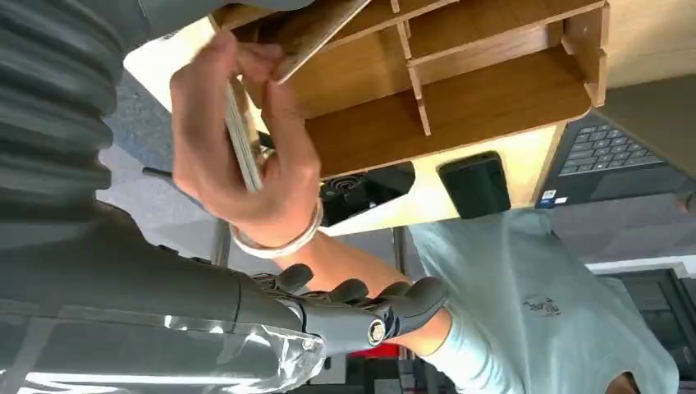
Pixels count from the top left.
Prompt: Distance from the surface at (x=315, y=100) to the surface at (x=354, y=153)? Measure in cm.
Response: About 5.7 centimeters.

Prompt: the depth at the surface at (x=178, y=57)? Measure in cm.
Response: About 32.2 centimeters.

Prompt: From where this photo was taken, how far away is the surface at (x=495, y=162)? Measure in cm.
Response: About 47.1 centimeters.

Prompt: Kindly provide the distance between the surface at (x=178, y=57) and the surface at (x=495, y=162). Measure in cm.
Response: About 38.9 centimeters.

Prompt: Estimate the camera's range to the surface at (x=336, y=79). Measure in cm.
Response: About 26.3 centimeters.

Prompt: Determine the distance from the surface at (x=130, y=204) to the surface at (x=336, y=79). Measure in cm.
Response: About 217.5 centimeters.

Prompt: Depth to the surface at (x=315, y=100), please. Measure in cm.
Response: About 27.8 centimeters.

